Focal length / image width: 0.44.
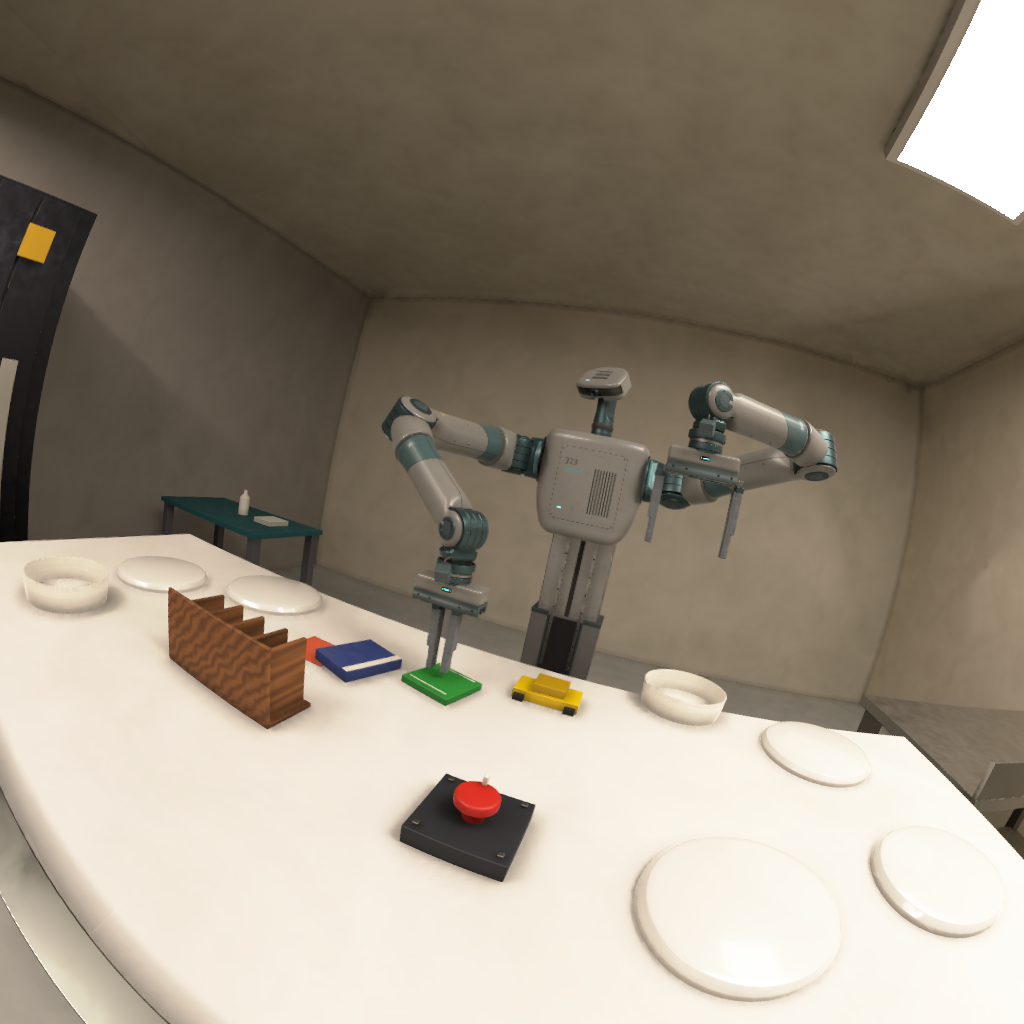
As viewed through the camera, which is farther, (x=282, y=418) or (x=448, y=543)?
(x=282, y=418)

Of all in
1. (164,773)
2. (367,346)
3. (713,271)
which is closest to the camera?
(164,773)

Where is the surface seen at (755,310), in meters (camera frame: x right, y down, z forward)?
(1.947, -1.611, 2.982)

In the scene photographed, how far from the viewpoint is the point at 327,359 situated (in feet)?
13.756

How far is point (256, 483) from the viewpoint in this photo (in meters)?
3.673

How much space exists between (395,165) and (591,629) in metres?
2.750

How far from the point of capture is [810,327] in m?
2.890

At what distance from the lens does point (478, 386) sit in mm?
4189

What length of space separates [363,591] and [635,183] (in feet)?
13.285

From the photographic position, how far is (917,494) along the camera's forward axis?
2.938m

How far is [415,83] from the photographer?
4.549ft

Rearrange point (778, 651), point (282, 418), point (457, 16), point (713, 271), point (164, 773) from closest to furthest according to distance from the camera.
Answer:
point (164, 773)
point (457, 16)
point (713, 271)
point (778, 651)
point (282, 418)

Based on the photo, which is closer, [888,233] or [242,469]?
[888,233]

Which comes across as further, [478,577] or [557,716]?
[478,577]

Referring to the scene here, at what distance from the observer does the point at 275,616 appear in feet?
2.980

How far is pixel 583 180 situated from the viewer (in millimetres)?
2035

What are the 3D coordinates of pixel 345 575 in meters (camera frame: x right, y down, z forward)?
(-1.801, 0.687, 4.605)

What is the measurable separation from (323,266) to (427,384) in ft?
5.405

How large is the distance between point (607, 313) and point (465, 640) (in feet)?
10.390

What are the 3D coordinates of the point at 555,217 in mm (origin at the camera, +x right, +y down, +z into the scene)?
(284, -1922, 2492)

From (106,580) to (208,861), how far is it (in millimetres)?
700

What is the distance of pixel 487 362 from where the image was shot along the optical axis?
4163 millimetres

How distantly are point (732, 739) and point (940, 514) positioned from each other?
3629mm
